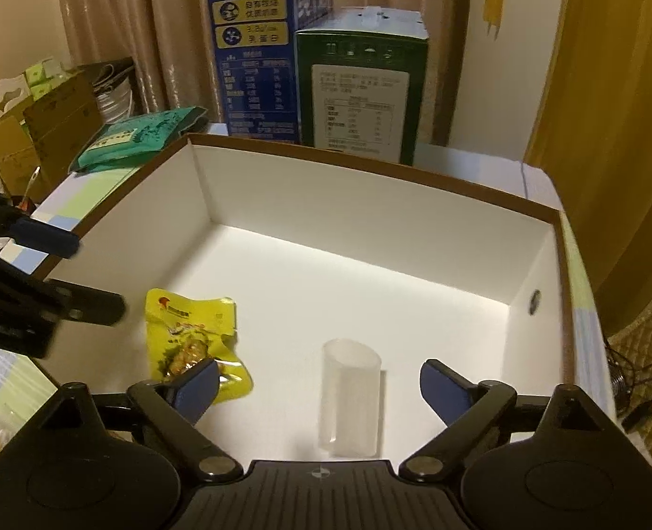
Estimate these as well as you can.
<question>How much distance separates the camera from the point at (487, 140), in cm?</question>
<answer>74.4 cm or so.</answer>
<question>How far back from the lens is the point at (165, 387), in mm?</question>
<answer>That's 93 mm.</answer>
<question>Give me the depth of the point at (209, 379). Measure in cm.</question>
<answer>11.5 cm.</answer>
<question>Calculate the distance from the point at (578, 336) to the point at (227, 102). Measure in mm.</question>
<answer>About 454 mm, straight-line.</answer>
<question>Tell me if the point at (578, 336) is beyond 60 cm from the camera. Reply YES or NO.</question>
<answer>NO</answer>
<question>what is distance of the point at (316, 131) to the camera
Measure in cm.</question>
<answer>Somewhere near 36.5 cm.</answer>
